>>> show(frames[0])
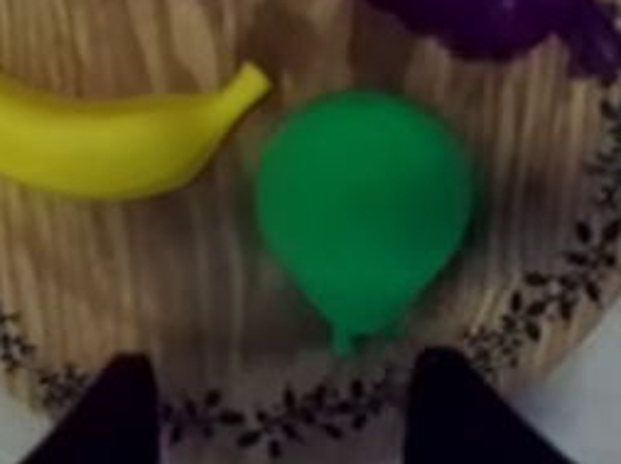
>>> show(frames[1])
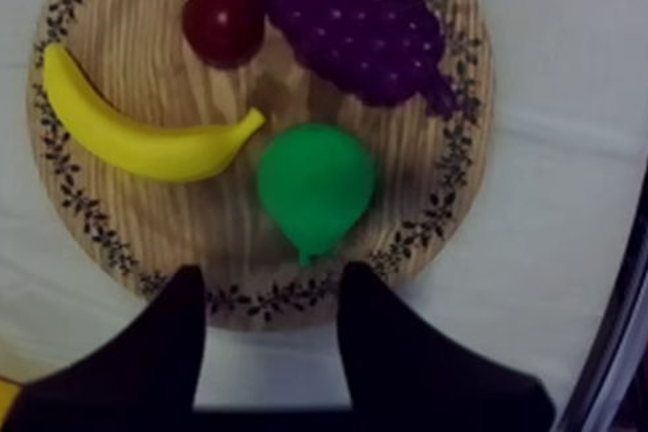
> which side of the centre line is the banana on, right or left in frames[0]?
left
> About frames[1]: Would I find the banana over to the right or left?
left
